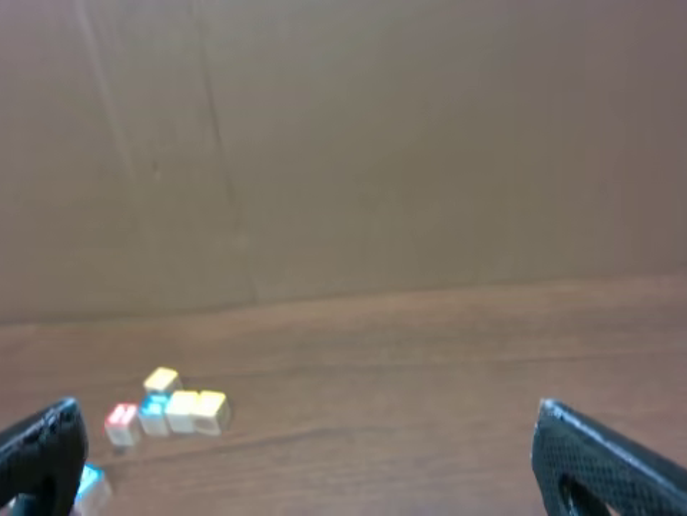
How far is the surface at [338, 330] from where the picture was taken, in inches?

25.0 in

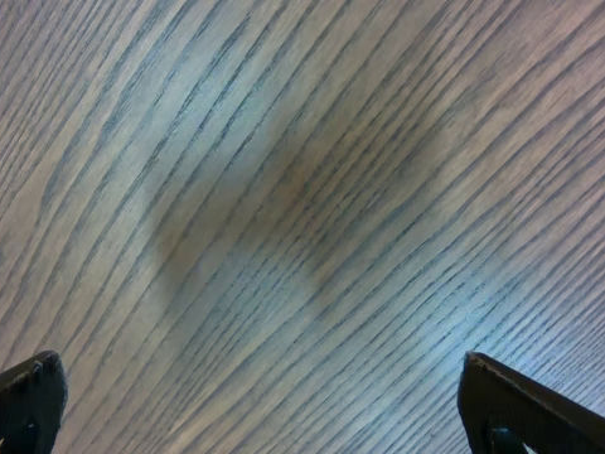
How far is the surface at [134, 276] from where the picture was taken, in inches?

7.1 in

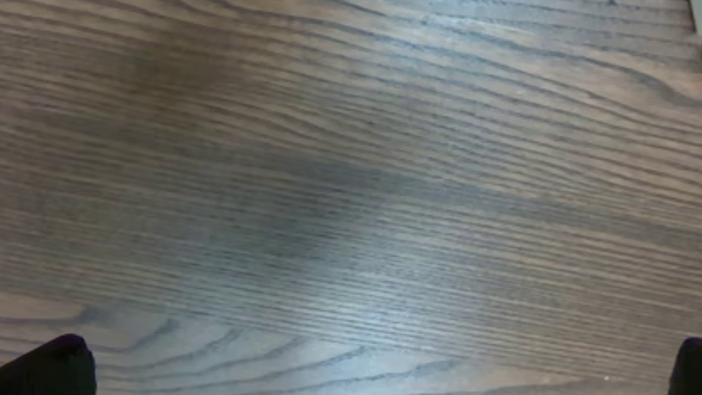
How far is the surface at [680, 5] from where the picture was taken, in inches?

9.0 in

